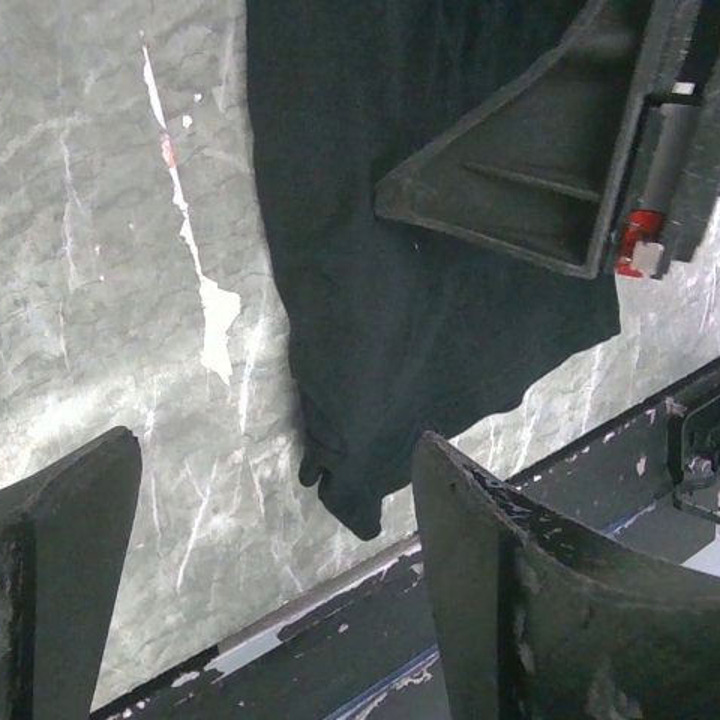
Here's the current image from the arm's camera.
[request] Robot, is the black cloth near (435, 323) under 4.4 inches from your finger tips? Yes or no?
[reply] No
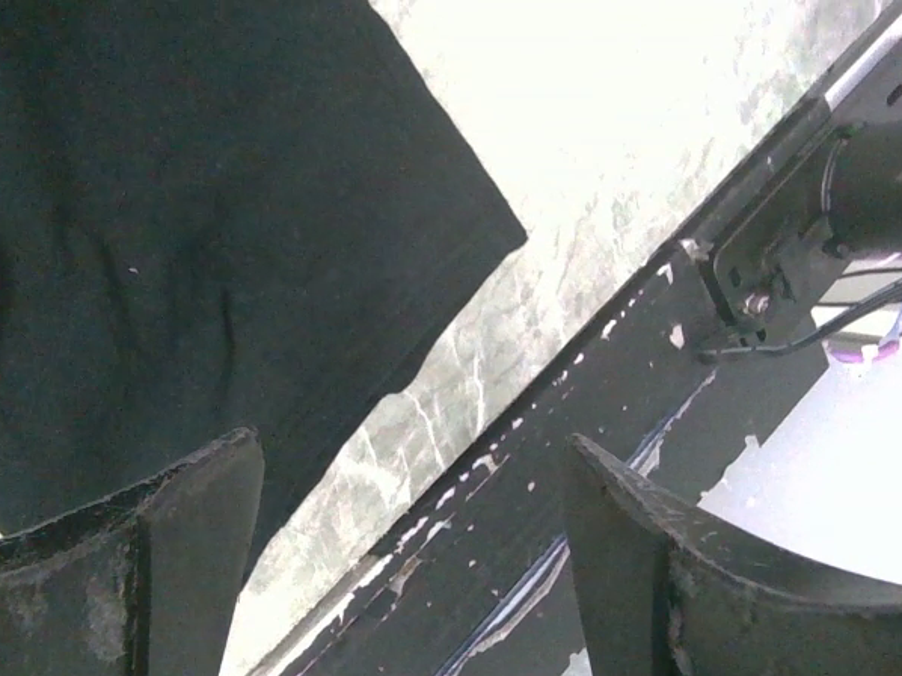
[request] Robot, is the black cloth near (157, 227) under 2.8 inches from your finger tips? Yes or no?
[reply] No
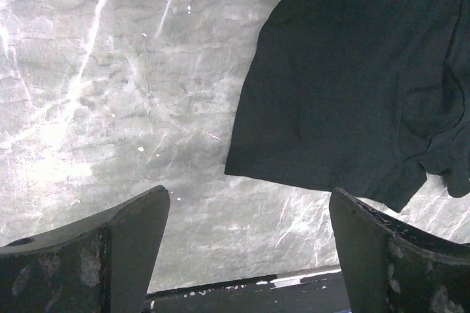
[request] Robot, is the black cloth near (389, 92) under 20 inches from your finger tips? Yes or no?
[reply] Yes
